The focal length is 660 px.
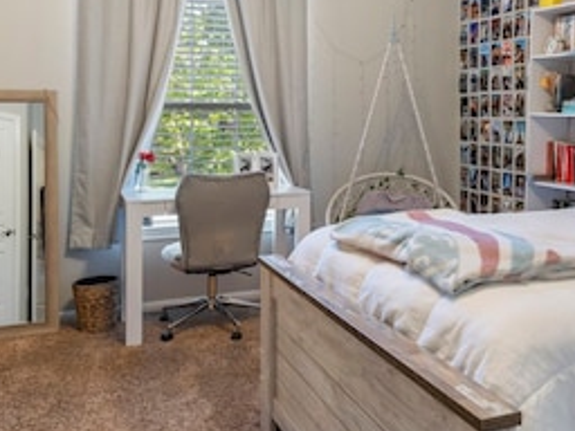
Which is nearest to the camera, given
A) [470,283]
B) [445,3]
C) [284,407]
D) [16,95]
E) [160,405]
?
[470,283]

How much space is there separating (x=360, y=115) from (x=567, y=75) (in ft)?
4.39

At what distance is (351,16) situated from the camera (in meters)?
4.06

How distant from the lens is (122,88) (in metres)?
3.69

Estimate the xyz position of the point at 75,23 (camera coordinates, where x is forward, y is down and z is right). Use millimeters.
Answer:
(3622, -1062, -1144)

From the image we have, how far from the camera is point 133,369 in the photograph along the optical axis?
314 centimetres

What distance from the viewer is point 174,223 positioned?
13.3ft

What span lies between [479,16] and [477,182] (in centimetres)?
108

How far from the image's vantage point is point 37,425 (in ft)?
8.64

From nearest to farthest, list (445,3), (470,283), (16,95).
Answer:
1. (470,283)
2. (16,95)
3. (445,3)

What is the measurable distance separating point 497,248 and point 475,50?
2900 mm

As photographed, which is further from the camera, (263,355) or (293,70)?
(293,70)

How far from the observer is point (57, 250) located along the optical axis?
368cm

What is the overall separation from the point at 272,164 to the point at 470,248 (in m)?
2.44

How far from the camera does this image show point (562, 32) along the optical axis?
3.24 m

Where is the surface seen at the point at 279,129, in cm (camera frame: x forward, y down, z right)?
(393, -53, -3)

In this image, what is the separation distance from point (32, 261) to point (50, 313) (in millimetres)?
290

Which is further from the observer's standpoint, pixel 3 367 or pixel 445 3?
pixel 445 3

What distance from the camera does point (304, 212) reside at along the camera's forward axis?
3718 mm

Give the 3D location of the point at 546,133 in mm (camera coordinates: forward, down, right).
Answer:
(3481, -456, 1447)

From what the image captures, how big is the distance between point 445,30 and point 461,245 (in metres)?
3.08

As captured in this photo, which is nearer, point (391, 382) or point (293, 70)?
point (391, 382)

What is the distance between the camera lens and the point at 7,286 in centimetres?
369
